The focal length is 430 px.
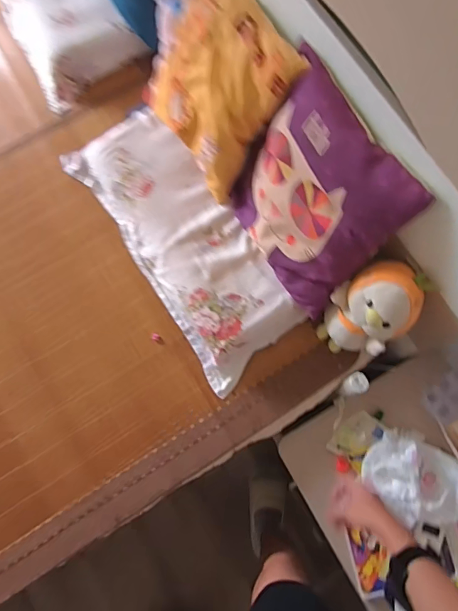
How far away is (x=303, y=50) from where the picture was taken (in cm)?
70.7

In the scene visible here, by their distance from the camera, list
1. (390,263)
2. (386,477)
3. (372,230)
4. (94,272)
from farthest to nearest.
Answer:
1. (94,272)
2. (386,477)
3. (390,263)
4. (372,230)

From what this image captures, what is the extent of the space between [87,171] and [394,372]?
0.858 m

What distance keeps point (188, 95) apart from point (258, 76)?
18.4 cm

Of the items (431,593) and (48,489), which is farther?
(48,489)

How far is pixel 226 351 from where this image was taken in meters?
0.879

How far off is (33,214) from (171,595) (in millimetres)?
1187

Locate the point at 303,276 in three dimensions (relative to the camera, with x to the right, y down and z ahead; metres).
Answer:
(0.143, -0.056, 0.808)

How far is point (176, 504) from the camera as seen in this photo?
4.617 feet

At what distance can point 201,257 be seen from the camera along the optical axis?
901 millimetres

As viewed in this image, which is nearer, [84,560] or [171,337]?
[171,337]

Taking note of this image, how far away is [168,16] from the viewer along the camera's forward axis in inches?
36.07

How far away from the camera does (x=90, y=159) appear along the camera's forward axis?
0.992 metres

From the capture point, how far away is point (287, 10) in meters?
0.725

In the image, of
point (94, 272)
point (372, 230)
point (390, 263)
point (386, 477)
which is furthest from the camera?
point (94, 272)

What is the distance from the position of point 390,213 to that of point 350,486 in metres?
0.434

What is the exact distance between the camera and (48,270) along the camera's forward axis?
38.29 inches

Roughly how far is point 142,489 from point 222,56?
0.844m

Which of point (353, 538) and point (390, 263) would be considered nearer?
point (390, 263)

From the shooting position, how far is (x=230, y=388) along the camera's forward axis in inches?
35.50

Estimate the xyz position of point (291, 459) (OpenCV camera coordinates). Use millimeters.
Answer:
(137, 337, 930)

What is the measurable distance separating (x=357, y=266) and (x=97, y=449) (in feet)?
2.079

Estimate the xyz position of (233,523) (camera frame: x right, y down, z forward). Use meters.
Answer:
(0.016, 0.698, 1.370)
